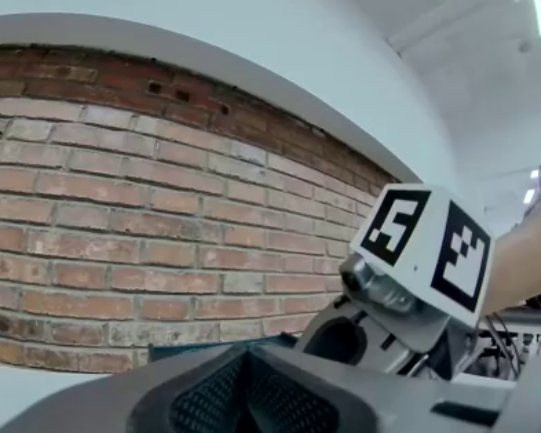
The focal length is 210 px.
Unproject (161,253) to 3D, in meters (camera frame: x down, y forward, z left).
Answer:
(0.076, 0.404, 0.233)

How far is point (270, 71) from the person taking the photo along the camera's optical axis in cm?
50.0

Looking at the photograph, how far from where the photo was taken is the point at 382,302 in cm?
13.2

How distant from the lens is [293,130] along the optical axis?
2.336ft

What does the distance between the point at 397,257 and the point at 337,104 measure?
0.680 m

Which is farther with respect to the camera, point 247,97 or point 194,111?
point 247,97

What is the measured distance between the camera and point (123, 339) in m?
0.318

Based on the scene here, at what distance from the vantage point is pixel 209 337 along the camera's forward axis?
42.5 centimetres

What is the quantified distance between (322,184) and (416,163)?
0.708 metres

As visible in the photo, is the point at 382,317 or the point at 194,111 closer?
the point at 382,317

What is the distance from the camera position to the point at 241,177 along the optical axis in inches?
21.95

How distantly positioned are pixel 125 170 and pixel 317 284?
24.71 inches

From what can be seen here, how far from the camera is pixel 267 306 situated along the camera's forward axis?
1.745ft

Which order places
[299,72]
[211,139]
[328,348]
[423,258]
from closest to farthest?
[423,258]
[328,348]
[211,139]
[299,72]

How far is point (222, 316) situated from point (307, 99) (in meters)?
0.648

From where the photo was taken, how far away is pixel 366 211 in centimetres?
89.5

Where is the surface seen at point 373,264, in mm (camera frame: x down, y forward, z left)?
(32, 140, -74)

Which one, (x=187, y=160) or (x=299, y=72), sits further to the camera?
(x=299, y=72)

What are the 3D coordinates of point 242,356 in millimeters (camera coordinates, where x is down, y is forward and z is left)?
(73, 94, 13)

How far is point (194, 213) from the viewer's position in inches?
18.27

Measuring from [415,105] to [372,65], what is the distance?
0.643 metres

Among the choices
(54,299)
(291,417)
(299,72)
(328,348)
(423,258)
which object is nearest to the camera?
(291,417)

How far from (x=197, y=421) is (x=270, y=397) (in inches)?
1.43
